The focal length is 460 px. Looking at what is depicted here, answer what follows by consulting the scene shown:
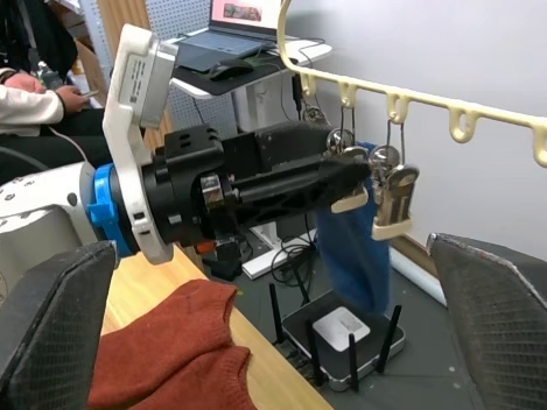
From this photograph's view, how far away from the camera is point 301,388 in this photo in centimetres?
37.4

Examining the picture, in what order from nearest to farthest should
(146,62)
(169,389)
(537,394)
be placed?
(537,394), (146,62), (169,389)

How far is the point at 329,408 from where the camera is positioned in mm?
360

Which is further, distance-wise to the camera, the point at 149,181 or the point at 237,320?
the point at 237,320

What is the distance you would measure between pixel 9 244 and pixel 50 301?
0.159 m

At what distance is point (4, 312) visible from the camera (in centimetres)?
6.7

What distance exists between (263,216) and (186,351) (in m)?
0.222

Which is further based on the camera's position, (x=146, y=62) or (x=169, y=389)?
(x=169, y=389)

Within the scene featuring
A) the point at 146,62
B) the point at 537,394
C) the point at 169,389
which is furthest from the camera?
the point at 169,389

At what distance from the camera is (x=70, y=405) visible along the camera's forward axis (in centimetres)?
7.3

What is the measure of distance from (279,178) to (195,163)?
0.043 metres

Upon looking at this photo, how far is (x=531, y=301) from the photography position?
2.95 inches

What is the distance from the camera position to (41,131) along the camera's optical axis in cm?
107.0

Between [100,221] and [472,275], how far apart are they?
0.184m

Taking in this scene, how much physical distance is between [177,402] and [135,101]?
261 mm

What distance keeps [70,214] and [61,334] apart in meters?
0.167

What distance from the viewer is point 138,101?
8.38 inches

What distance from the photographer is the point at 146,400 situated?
36.5 centimetres

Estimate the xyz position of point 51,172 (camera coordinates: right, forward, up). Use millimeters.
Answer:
(-119, 235, 17)

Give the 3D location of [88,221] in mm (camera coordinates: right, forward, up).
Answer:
(-94, 225, -9)

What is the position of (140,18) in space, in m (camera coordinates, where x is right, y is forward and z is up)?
(-0.142, 0.476, 0.201)

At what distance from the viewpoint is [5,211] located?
211 millimetres
